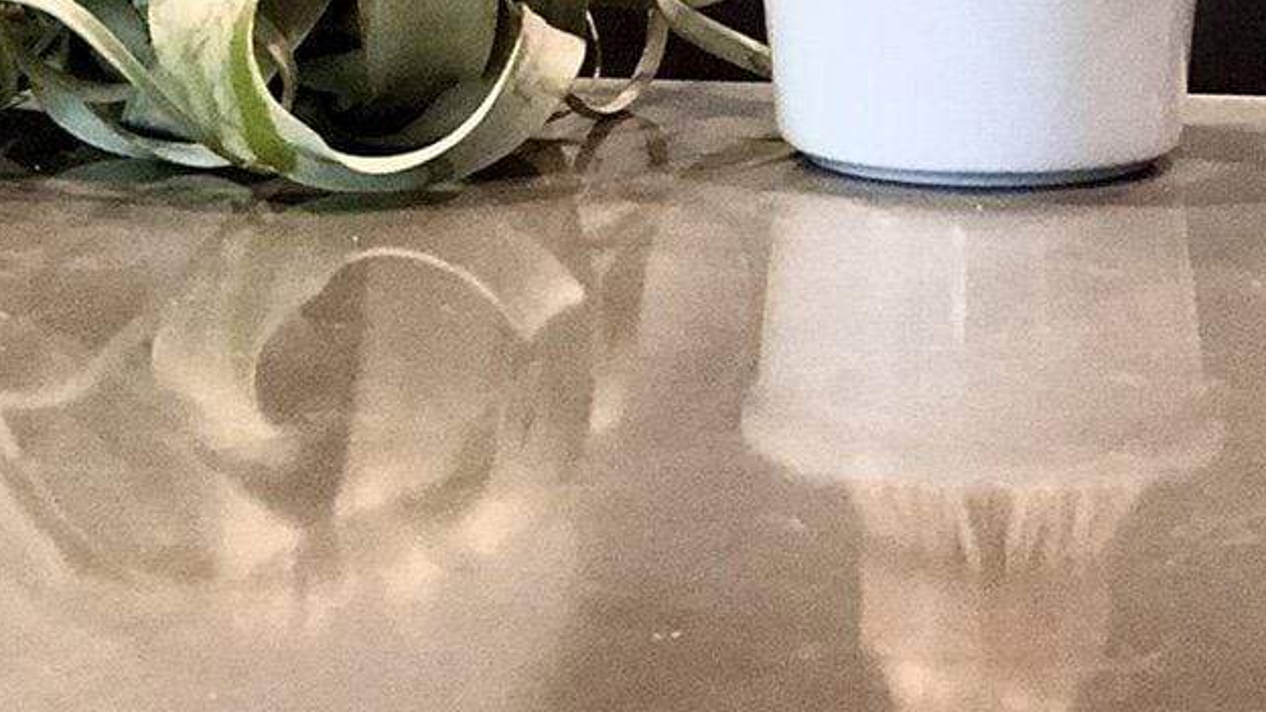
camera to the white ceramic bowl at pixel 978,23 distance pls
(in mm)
around 1065 millimeters
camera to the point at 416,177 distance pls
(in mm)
around 1081 millimeters
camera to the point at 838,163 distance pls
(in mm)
around 1087 millimeters
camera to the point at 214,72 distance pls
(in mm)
around 1066 millimeters
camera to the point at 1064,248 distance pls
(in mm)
around 1052 millimeters
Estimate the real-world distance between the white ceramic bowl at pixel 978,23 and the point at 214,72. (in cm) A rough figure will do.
around 16 centimeters
